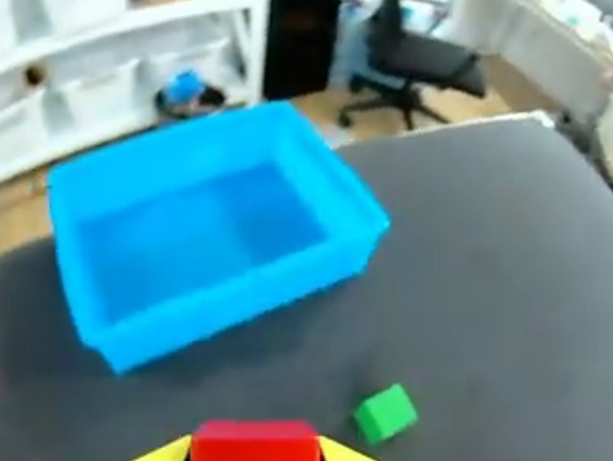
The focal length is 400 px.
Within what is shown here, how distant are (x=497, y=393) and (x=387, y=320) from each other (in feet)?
0.394

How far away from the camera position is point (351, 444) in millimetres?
256

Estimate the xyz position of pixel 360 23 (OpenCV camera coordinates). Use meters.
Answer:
(0.276, -0.975, 1.706)

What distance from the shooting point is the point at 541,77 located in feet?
8.038

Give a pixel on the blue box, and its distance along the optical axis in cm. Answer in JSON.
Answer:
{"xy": [204, 227], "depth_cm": 35.2}

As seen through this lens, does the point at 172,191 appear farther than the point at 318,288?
Yes

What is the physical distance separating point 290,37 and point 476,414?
162.0cm

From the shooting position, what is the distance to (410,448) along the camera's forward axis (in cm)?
25.9

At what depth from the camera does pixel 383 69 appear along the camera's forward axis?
1327 mm

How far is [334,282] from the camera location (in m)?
0.339

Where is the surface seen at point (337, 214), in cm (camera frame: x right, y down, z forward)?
(2.7, -1.4, 34.6)

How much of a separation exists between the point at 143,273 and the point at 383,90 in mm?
1725

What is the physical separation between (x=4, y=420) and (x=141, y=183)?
9.30 inches

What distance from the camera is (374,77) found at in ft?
6.038

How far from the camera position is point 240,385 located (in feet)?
0.886

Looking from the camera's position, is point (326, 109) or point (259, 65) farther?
point (326, 109)

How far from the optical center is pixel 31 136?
3.751ft

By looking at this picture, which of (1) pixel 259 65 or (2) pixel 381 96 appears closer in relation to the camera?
(1) pixel 259 65

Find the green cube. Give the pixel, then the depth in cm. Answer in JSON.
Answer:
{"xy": [389, 412], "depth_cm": 24.8}
